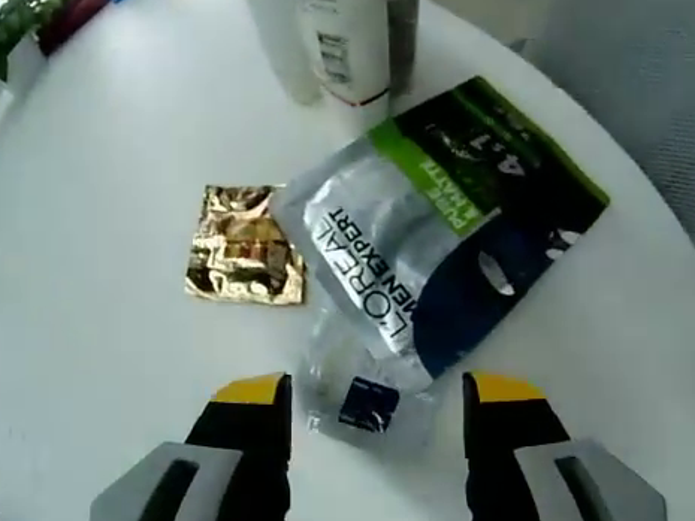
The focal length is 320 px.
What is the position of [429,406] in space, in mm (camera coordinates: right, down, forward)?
(35, 65, 125)

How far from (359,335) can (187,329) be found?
0.090 meters

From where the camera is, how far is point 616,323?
0.392 ft

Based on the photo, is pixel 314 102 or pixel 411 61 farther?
pixel 314 102

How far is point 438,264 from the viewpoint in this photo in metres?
0.139

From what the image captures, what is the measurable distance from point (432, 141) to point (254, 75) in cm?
14.1

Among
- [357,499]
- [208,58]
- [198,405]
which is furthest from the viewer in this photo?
[208,58]

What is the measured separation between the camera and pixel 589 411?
0.110 meters

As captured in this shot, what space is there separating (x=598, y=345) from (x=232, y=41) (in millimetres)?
346

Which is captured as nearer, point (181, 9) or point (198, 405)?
point (198, 405)

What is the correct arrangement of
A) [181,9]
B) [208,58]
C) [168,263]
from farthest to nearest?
[181,9] → [208,58] → [168,263]

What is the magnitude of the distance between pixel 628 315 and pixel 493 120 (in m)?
0.138

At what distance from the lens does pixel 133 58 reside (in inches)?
9.79

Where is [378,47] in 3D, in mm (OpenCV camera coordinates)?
(12, -88, 109)

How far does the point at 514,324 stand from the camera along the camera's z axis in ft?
0.424

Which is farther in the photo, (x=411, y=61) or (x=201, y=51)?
(x=201, y=51)

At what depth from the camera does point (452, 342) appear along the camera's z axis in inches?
5.10

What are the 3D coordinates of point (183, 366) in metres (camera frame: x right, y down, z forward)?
(-0.087, 0.056, 0.144)

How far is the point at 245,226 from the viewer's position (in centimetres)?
15.8

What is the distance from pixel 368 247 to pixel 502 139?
99 millimetres

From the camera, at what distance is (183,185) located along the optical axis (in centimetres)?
17.5

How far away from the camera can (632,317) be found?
0.118 metres

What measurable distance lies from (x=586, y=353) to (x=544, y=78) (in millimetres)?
186
